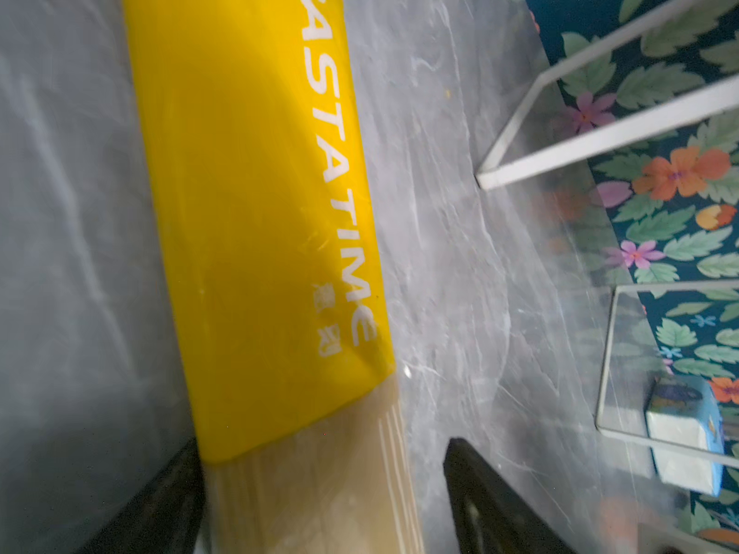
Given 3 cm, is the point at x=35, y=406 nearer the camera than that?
no

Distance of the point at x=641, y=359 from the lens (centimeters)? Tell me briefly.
52.9 cm.

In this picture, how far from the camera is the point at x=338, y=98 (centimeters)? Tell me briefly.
About 10.9 cm.

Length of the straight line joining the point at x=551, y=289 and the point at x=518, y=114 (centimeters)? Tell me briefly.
About 15.2 cm apart.

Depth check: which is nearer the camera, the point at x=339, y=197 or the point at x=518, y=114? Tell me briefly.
The point at x=339, y=197, I think.

